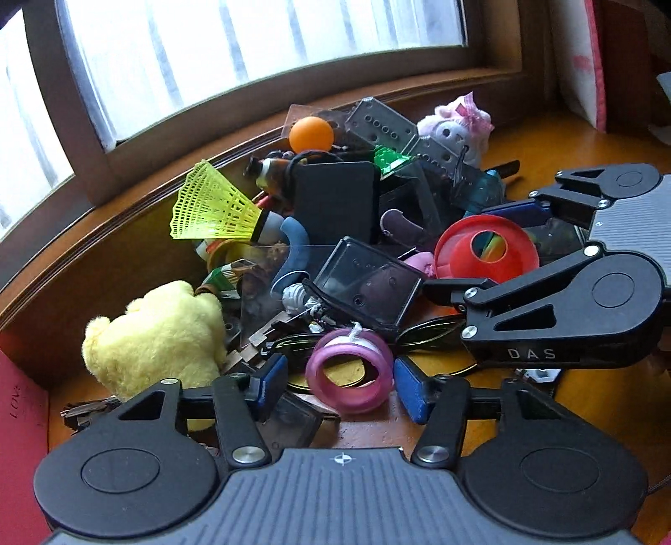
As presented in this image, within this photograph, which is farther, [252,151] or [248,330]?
[252,151]

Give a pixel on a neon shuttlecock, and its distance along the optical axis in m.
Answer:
(214, 210), 0.206 m

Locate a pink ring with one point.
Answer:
[348,377]

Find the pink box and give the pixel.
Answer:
(21, 419)

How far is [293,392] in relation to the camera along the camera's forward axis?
174 millimetres

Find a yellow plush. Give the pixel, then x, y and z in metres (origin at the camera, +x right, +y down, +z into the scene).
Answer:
(155, 340), at (-0.100, 0.029, 0.145)

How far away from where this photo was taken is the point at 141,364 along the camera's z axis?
13.4 centimetres

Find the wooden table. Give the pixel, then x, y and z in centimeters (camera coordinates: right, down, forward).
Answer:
(587, 138), at (43.9, -26.4, 38.7)

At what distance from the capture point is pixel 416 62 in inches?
16.37

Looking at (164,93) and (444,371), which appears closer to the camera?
(444,371)

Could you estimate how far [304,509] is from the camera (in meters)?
0.043

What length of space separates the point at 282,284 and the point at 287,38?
47.6 centimetres

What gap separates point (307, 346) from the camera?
7.12 inches

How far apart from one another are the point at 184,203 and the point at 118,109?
1.078 feet

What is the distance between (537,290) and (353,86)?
0.399 m

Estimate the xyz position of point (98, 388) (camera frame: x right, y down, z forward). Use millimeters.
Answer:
(-215, 90, 204)

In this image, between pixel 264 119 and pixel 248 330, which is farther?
pixel 264 119

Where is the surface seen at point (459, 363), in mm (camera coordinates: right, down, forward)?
(68, 46, 173)

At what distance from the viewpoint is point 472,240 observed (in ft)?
0.591

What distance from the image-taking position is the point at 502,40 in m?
0.420

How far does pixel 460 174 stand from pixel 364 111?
0.111m

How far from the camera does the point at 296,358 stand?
0.183 meters

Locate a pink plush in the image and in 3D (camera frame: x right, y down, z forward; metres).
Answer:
[459,126], at (0.114, -0.156, 0.263)
